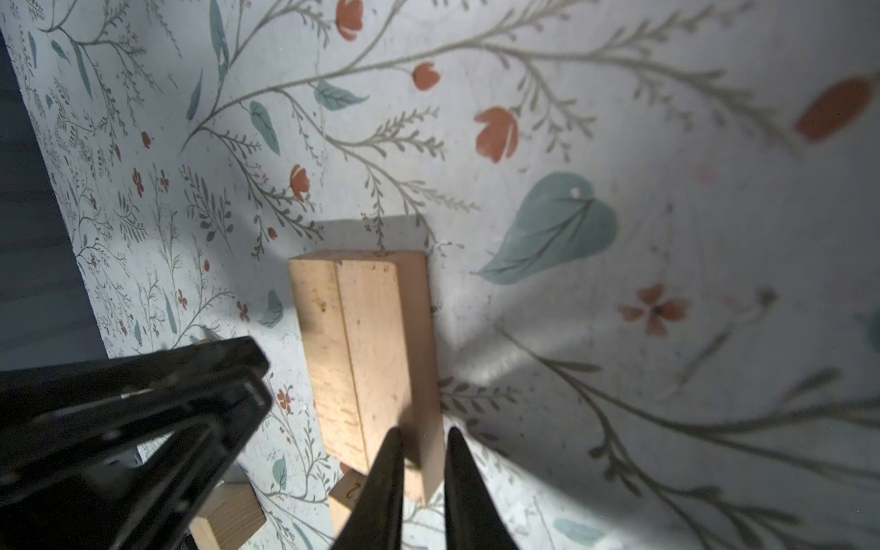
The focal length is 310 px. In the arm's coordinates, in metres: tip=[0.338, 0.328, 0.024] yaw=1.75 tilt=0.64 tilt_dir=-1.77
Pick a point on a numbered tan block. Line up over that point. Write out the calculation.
Numbered tan block: at (362, 299)
Spot straight below the gripper: (424, 440)
Offset right in the picture: about -0.018 m
Offset up in the picture: about 0.042 m
Picture right, in the arm's axes = (cos(yaw), sin(yaw)) = (cos(1.75), sin(1.75)) = (-0.178, 0.984)
Picture up, in the arm's axes = (-sin(yaw), cos(yaw)) = (-0.984, -0.178)
Move = offset right * picture right + offset up * picture up = -0.018 * (-0.178, 0.984) + 0.042 * (-0.984, -0.178) = (-0.038, -0.025) m
New position = tip + move = (0.338, 0.328) + (-0.038, -0.025) = (0.300, 0.303) m
Length of the move = sqrt((-0.038)^2 + (-0.025)^2) = 0.045 m
Lined up before the move (within 0.02 m)? 0.045 >= 0.02, so no
